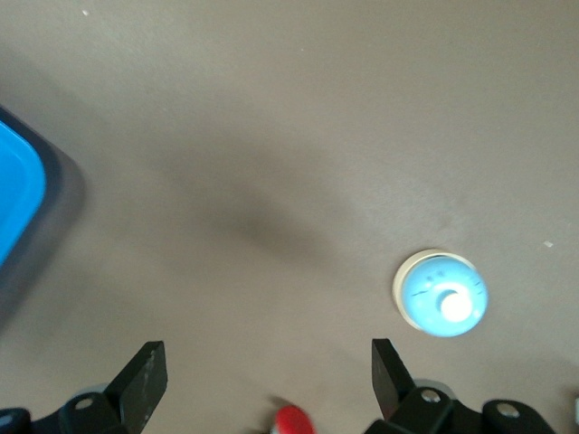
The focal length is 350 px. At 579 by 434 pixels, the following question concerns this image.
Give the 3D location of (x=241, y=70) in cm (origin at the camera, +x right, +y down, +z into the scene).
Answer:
(-3.9, -11.5, 27.0)

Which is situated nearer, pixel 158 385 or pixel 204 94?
pixel 158 385

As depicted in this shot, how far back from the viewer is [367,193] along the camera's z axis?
0.27 meters

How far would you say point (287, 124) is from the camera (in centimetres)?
27.2

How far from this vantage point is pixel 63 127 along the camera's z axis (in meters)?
0.28

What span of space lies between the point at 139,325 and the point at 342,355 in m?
0.17

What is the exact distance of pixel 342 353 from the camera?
0.944 ft

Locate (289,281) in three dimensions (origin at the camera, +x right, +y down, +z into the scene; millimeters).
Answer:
(-2, 51, 285)

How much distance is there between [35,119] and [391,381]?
0.33 m

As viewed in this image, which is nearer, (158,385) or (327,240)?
(158,385)

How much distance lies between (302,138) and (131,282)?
7.32 inches

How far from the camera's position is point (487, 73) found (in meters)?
0.26

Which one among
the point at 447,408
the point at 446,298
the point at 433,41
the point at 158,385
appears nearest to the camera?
the point at 447,408

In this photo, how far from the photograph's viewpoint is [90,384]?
307 mm

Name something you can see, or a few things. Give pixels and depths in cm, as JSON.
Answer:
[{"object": "blue bell", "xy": [441, 293], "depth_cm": 24.0}]

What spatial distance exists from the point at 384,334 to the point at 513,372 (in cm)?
10.7

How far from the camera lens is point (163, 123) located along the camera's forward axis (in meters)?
0.28

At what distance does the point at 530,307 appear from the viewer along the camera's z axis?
0.894 feet
